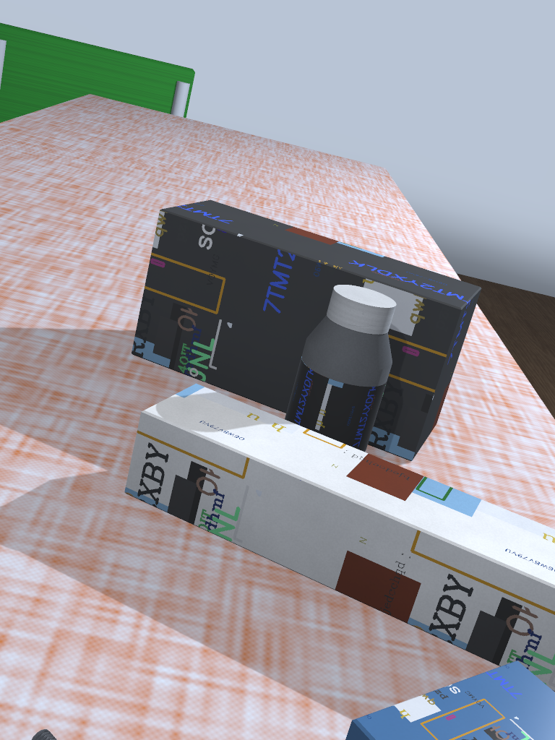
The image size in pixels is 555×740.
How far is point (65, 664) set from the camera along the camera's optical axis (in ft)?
0.924

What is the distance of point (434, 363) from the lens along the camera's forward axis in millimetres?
468

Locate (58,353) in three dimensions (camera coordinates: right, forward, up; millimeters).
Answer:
(-121, 507, 9)

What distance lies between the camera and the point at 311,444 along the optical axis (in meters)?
0.379

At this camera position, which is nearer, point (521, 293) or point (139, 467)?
point (139, 467)

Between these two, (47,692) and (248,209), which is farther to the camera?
(248,209)

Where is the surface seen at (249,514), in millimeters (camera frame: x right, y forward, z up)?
(-11, 362, -57)

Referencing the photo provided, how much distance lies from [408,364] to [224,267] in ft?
0.370

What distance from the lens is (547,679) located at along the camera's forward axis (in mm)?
328

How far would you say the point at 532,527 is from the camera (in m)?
0.357

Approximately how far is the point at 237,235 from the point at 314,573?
0.204m

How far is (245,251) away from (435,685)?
10.06 inches

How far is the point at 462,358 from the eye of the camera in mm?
686

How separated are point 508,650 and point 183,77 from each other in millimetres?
1796

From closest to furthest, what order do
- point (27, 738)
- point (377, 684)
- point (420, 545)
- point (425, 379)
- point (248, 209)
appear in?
point (27, 738) → point (377, 684) → point (420, 545) → point (425, 379) → point (248, 209)

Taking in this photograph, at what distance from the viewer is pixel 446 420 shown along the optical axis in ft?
1.826

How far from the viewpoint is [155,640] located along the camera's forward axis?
0.302 meters
